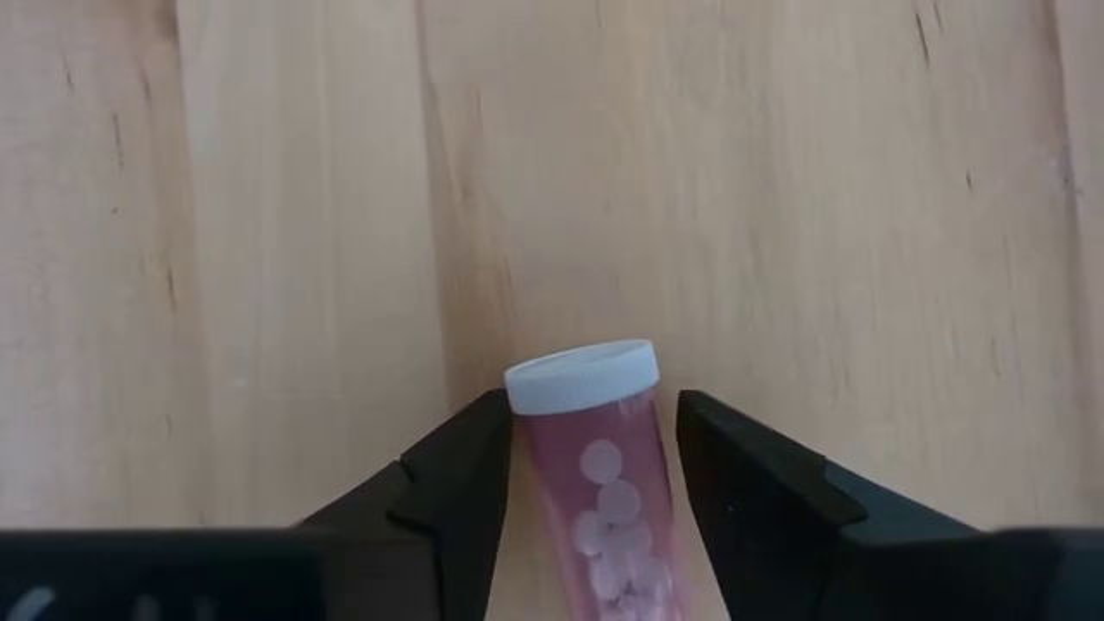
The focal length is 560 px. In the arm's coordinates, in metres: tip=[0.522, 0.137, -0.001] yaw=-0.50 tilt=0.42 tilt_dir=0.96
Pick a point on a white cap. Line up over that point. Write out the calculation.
White cap: at (585, 378)
Where the gripper would land: (606, 408)
Offset right in the picture ≈ -0.005 m
Offset up in the picture ≈ 0.007 m
Picture right, in the arm's axes = (cos(yaw), sin(yaw)) = (cos(-0.50), sin(-0.50)) = (0.878, -0.479)
Picture up, in the arm's axes = (-sin(yaw), cos(yaw)) = (0.479, 0.878)
Move = offset right * picture right + offset up * picture up = -0.005 * (0.878, -0.479) + 0.007 * (0.479, 0.878) = (-0.001, 0.009) m
New position = tip + move = (0.522, 0.137) + (-0.001, 0.009) = (0.521, 0.146) m
Length of the move = sqrt((-0.001)^2 + 0.009^2) = 0.009 m
Lined up before moving (within 0.02 m)? 0.009 < 0.02, so yes
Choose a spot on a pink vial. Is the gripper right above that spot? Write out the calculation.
Pink vial: at (595, 492)
Where the gripper would land: (606, 408)
Offset right in the picture ≈ -0.003 m
Offset up in the picture ≈ -0.013 m
Picture right, in the arm's axes = (cos(yaw), sin(yaw)) = (cos(-0.50), sin(-0.50)) = (0.878, -0.479)
Picture up, in the arm's axes = (-sin(yaw), cos(yaw)) = (0.479, 0.878)
Move = offset right * picture right + offset up * picture up = -0.003 * (0.878, -0.479) + (-0.013) * (0.479, 0.878) = (-0.009, -0.010) m
New position = tip + move = (0.522, 0.137) + (-0.009, -0.010) = (0.513, 0.127) m
Length of the move = sqrt((-0.009)^2 + (-0.010)^2) = 0.013 m
Lined up (within 0.02 m)? 0.013 < 0.02, so yes
